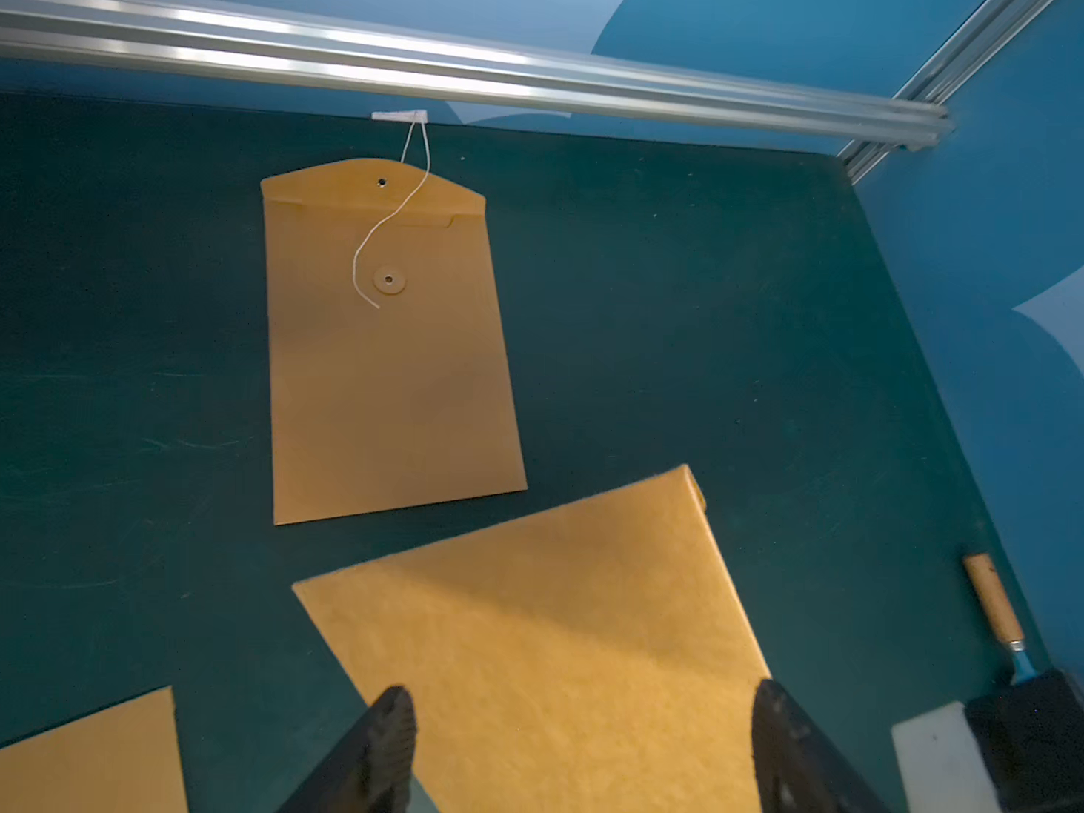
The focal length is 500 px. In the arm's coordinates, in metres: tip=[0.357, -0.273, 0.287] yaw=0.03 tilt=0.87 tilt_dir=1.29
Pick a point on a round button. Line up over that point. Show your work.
Round button: pixel (387, 276)
Spot straight below the gripper: (502, 655)
Error right in the picture ≈ -0.068 m
Error up in the picture ≈ 0.243 m
Picture right, in the arm's axes = (cos(yaw), sin(yaw)) = (cos(0.03), sin(0.03)) = (1.000, 0.030)
Picture up, in the arm's axes = (-sin(yaw), cos(yaw)) = (-0.030, 1.000)
Move = error right × picture right + error up × picture up = -0.068 × (1.000, 0.030) + 0.243 × (-0.030, 1.000) = (-0.075, 0.241) m
Goal = tip + move = (0.357, -0.273) + (-0.075, 0.241) = (0.282, -0.032) m
Length of the move = √((-0.075)² + 0.241²) = 0.252 m
Lined up already (within 0.02 m)? 0.252 ≥ 0.02, so no
